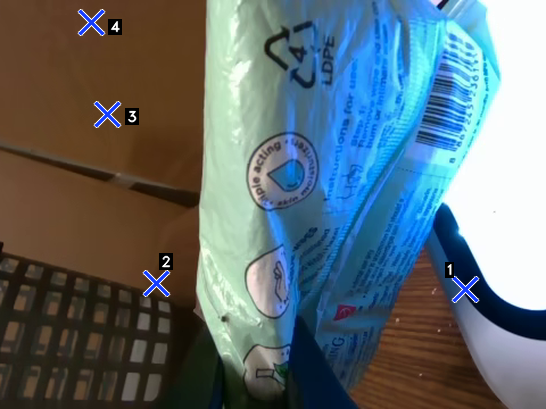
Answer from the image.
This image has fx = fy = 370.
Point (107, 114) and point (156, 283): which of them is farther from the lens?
point (156, 283)
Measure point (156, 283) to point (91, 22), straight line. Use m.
0.557
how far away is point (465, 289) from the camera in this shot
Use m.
0.097
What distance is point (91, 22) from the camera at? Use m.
0.245
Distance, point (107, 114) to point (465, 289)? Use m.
0.412
